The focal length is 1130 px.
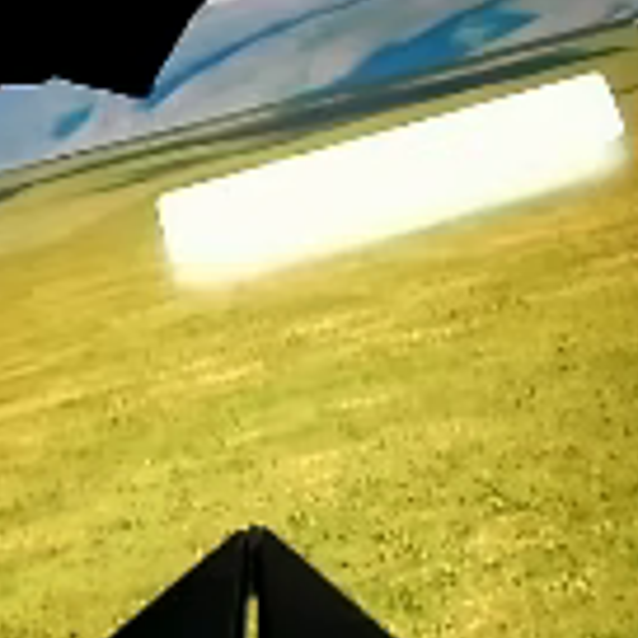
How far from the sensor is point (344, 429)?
19.41 inches

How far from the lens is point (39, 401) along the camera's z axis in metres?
0.491

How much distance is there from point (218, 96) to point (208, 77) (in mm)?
11

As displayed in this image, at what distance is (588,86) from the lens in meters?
0.554

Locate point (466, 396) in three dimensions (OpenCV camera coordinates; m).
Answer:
(0.065, 0.034, 0.501)

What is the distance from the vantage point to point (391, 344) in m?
0.510

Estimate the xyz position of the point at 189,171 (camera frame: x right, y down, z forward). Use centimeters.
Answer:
(-6.0, -6.9, 53.0)

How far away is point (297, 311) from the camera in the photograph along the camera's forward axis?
1.684 ft

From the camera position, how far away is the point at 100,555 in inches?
18.25

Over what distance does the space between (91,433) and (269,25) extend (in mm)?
215

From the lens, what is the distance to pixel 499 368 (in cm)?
50.7

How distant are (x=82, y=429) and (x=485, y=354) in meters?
0.182

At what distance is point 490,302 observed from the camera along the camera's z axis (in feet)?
1.704

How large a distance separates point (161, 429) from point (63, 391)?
48 mm

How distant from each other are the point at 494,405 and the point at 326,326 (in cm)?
8.2

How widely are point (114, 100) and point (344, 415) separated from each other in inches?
7.29

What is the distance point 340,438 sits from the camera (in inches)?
19.33

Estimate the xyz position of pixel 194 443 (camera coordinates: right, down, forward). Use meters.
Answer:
(-0.054, 0.054, 0.487)
